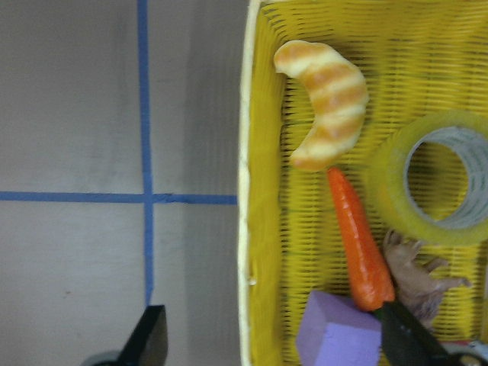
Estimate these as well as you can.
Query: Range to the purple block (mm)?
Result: 305
